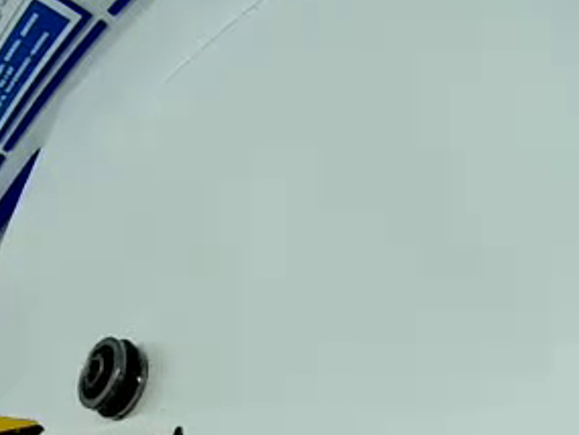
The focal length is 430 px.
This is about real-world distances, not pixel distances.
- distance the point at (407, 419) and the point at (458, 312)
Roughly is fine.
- Approximately 36 mm
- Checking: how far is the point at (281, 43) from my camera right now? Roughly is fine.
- Approximately 310 mm
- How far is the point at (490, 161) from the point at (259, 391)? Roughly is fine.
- Approximately 125 mm
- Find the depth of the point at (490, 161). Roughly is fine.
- Approximately 149 mm
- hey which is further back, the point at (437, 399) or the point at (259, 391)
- The point at (259, 391)
